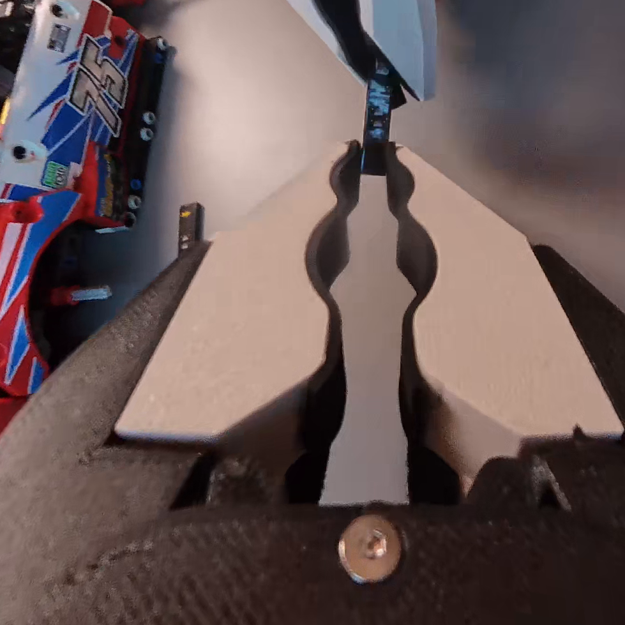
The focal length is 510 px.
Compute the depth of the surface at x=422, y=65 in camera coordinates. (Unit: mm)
128
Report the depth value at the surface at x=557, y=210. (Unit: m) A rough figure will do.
0.15
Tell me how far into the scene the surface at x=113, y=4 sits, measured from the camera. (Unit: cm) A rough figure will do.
25
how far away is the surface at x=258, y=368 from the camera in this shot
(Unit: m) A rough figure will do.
0.08
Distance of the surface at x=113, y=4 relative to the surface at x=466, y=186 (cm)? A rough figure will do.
21
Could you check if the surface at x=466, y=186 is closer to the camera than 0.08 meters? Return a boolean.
false
